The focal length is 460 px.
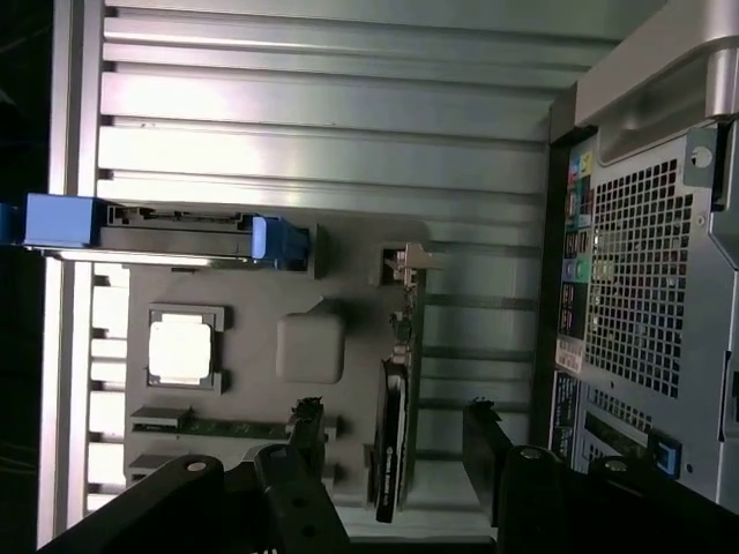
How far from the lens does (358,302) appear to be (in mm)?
337

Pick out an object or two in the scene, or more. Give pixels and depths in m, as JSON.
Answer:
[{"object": "narrow memory stick", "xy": [225, 428], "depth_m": 0.322}]

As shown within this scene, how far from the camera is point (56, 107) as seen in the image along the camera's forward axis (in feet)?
1.105

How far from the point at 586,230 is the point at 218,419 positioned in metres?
0.289

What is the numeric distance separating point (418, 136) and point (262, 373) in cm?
21.0

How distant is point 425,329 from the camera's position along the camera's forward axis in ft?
1.123

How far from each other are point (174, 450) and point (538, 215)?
0.322 meters

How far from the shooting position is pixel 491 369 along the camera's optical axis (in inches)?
13.47

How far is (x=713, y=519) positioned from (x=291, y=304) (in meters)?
0.284

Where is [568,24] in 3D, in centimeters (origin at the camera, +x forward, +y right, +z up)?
(33.0, 14.7, 18.9)

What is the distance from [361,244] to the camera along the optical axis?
13.24 inches

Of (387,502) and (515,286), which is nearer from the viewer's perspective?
(387,502)

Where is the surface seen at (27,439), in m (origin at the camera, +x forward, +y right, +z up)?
(1.189, -0.903, -0.415)

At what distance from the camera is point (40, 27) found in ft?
3.854

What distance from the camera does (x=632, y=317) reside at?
0.241 m

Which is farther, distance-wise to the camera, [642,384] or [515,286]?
[515,286]

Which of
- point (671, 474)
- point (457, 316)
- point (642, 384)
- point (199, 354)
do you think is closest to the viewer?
point (671, 474)

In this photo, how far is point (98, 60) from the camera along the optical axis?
336mm
